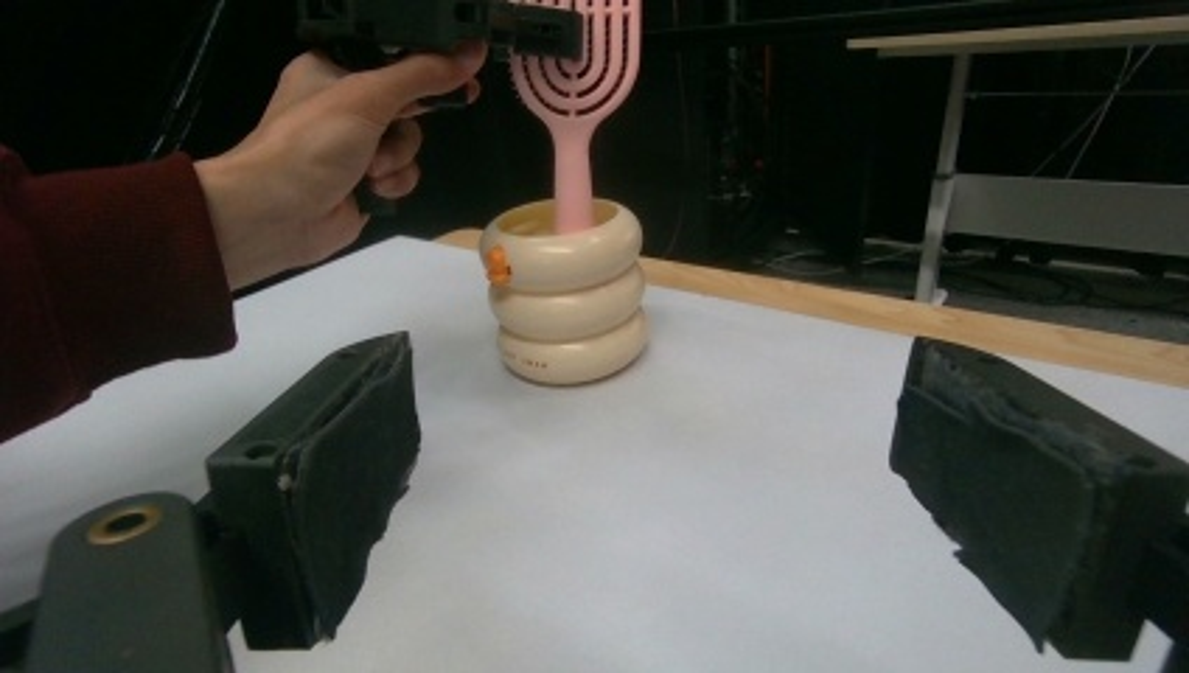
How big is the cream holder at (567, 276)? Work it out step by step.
Actual span ≈ 9.7 cm
Edges: (489, 296), (643, 286)
Span in pixels = √((643 − 489)² + (296 − 286)²) = 154 px
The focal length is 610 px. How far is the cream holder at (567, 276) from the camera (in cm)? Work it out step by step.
Depth = focal length × actual span ÷ span in pixels = 610 × 9.7 ÷ 154 = 38.4 cm
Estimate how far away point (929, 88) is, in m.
1.714
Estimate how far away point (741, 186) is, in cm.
193.8
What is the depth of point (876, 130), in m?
1.493
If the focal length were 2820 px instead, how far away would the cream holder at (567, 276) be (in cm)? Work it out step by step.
Depth = focal length × actual span ÷ span in pixels = 2820 × 9.7 ÷ 154 = 177.6 cm
